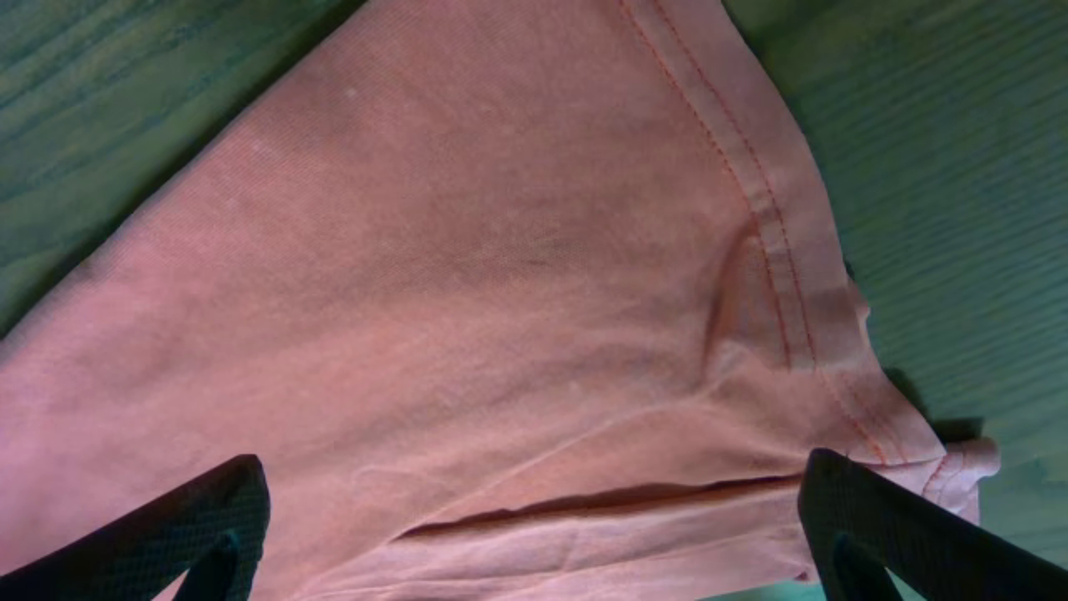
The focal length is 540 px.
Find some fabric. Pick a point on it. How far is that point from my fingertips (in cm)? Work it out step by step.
Where the fingertips would meet: pixel (527, 497), depth ≈ 9.5 cm
Fabric: pixel (479, 294), depth ≈ 16.3 cm
Ahead = object depth − fingertip depth = 16.3 − 9.5 = 6.8 cm
Right of the fingertips ≈ -1.5 cm
Down from the fingertips ≈ -3.6 cm
Total distance = √(ahead² + right² + down²) = √(6.8² + (-1.5)² + (-3.6)²) = 7.8 cm
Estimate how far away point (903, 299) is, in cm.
16.9
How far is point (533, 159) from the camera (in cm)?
14.2
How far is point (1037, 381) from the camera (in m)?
0.188
